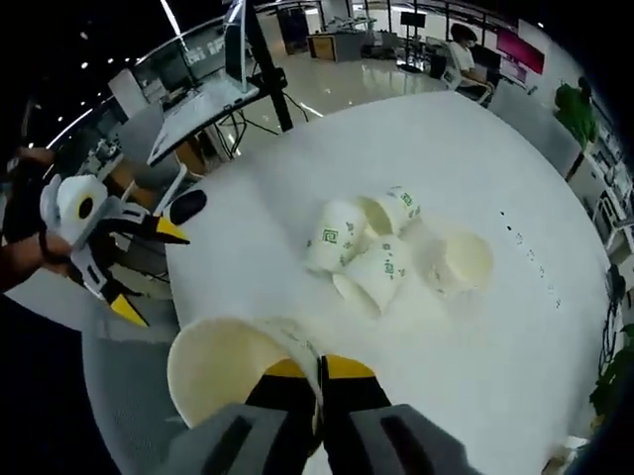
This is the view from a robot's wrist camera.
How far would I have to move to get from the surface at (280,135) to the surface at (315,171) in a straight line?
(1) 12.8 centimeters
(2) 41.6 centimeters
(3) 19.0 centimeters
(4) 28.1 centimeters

3

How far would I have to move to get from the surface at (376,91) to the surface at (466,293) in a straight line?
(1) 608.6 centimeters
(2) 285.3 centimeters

2

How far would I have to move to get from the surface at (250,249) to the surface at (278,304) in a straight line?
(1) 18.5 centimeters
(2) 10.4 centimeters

2

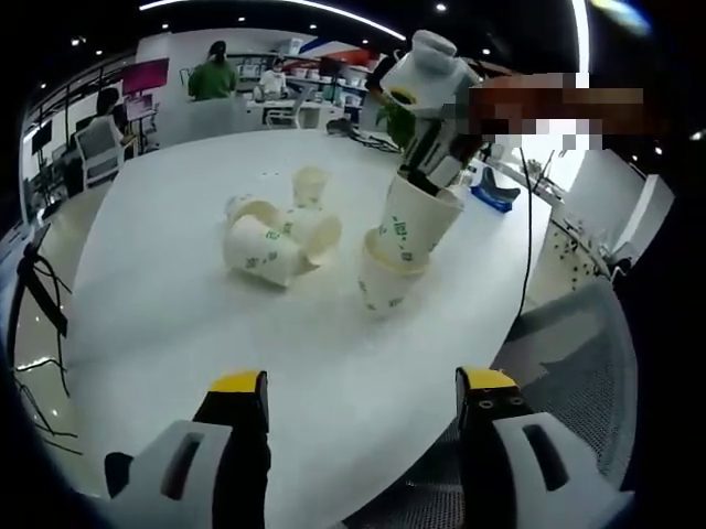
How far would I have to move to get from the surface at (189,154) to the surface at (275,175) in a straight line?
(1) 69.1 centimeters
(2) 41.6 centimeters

2

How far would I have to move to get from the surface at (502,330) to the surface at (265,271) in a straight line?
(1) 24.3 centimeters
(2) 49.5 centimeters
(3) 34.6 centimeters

3

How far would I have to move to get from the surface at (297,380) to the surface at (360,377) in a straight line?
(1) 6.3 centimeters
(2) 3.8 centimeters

1

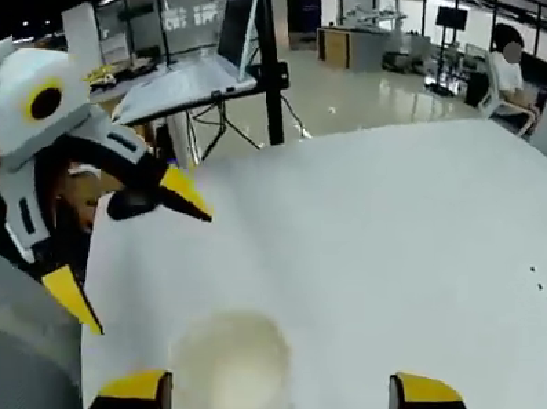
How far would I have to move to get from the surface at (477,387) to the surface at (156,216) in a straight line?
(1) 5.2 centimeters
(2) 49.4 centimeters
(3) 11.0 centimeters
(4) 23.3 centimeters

2

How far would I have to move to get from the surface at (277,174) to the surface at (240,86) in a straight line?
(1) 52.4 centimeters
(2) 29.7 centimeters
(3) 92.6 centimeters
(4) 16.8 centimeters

4

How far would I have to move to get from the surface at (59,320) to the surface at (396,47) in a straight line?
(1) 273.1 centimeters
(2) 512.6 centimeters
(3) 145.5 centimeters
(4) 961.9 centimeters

2

